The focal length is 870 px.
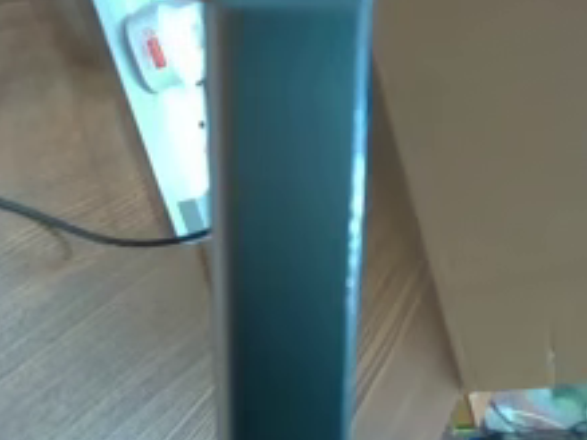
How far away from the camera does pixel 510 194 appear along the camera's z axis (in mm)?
907

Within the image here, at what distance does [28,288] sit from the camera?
17.61 inches

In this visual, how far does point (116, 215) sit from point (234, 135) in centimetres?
47.8

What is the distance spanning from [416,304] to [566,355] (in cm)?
18.6

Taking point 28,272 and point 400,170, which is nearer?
point 28,272

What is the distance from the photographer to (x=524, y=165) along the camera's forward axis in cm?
88.8

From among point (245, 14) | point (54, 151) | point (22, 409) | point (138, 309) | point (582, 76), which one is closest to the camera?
point (245, 14)

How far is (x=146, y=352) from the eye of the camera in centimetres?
52.2

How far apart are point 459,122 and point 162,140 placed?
429 millimetres

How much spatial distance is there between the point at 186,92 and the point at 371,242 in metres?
0.343

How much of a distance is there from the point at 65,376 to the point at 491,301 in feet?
2.007

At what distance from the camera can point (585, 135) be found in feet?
2.799

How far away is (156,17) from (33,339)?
0.193 meters

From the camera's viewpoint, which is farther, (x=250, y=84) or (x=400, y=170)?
(x=400, y=170)

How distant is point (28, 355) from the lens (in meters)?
0.440

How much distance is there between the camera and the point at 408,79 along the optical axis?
89.6 cm

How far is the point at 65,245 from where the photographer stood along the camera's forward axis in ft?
1.563

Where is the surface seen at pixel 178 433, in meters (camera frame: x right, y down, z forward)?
(-0.072, 0.133, 0.536)

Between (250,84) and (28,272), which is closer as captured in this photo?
(250,84)

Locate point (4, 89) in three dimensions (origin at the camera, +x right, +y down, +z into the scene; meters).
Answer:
(-0.151, -0.067, 0.455)

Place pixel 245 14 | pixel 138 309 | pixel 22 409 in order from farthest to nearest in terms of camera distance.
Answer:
pixel 138 309 > pixel 22 409 > pixel 245 14

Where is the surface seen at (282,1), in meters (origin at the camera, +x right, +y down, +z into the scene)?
(-0.001, -0.012, 0.048)

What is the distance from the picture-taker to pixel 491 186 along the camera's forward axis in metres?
0.910
